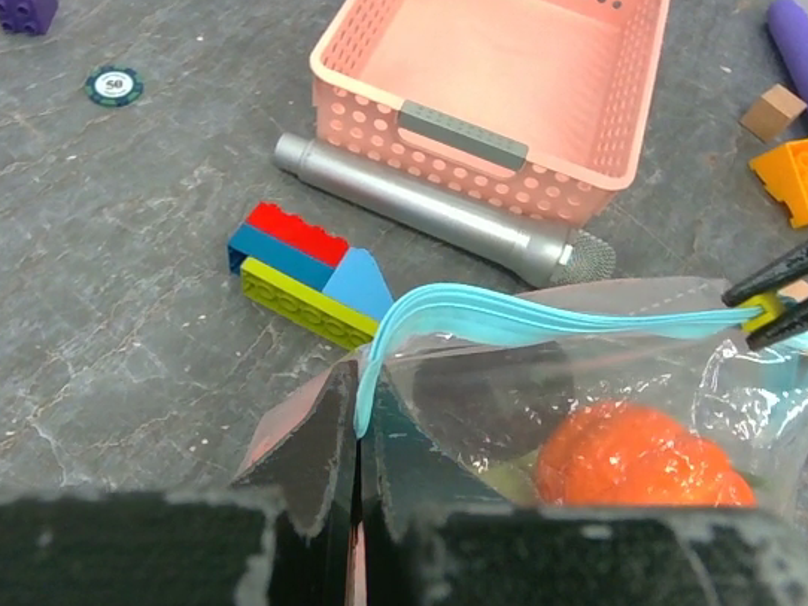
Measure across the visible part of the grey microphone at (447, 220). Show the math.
True span: about 23.2 cm
Opposite edges: (274, 161), (608, 275)
Span in pixels = sqrt((608 - 274)^2 + (275 - 161)^2) = 353 px
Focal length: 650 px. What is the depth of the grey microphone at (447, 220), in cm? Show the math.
Depth = focal length * true span / span in pixels = 650 * 23.2 / 353 = 42.7 cm
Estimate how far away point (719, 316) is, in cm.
18.3
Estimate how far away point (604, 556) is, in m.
0.033
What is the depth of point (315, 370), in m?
0.384
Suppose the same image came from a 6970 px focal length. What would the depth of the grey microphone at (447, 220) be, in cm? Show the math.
Depth = focal length * true span / span in pixels = 6970 * 23.2 / 353 = 458.1 cm
